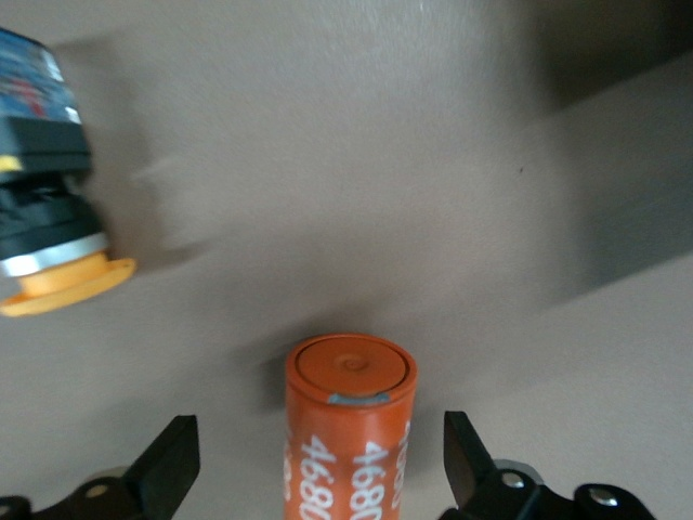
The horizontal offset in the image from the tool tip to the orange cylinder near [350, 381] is 0.4in to the right.
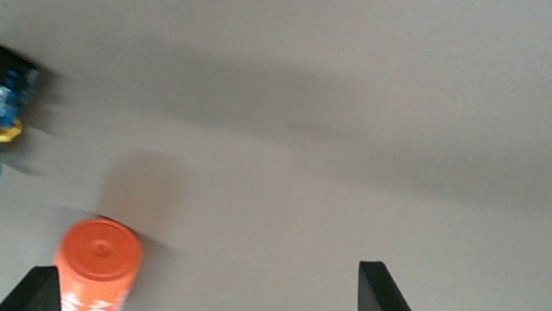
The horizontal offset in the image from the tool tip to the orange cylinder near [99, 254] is 2.8in to the left.
